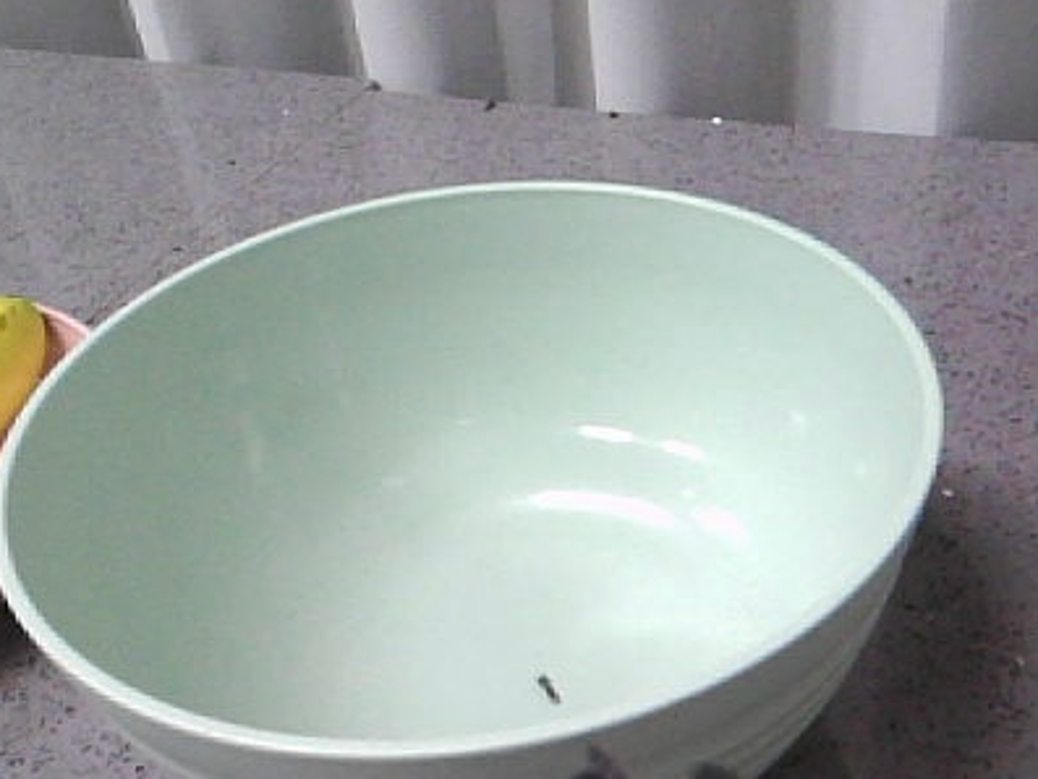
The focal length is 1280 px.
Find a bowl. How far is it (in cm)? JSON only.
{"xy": [461, 490], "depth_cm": 36.6}
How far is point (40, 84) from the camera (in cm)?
69.8
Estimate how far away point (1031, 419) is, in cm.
41.4
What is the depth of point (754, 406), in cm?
34.0
